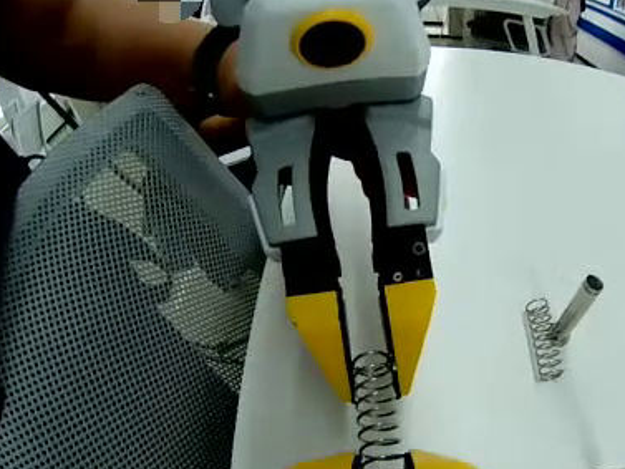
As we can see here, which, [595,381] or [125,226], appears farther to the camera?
[125,226]

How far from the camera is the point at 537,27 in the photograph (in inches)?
63.24

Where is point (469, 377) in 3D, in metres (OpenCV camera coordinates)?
(0.087, 0.080, 0.171)

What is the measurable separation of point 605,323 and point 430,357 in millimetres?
128

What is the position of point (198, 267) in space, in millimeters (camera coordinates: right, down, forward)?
(-83, 21, 243)

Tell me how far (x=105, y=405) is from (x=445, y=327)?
20.7 centimetres

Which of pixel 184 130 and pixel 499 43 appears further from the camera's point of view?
pixel 499 43

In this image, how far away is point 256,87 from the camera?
0.433ft

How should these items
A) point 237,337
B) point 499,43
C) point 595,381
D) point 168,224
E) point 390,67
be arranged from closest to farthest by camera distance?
point 390,67 < point 595,381 < point 168,224 < point 237,337 < point 499,43

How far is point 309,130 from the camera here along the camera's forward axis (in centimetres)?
15.0

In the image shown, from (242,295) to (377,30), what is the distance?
21.5 cm

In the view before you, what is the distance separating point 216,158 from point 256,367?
0.159 meters

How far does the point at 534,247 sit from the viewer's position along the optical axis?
0.735 feet

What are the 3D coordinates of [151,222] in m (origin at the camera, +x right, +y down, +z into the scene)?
(-0.109, -0.011, 0.219)

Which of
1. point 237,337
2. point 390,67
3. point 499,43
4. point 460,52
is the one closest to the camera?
point 390,67

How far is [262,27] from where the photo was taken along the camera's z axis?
10.6cm

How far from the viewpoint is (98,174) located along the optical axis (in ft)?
0.629

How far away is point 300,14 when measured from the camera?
0.101 m

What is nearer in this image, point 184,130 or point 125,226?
point 125,226

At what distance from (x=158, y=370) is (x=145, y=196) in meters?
0.111

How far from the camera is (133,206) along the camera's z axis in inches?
8.26

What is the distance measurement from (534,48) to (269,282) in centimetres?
211.3

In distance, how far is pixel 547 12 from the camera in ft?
4.426
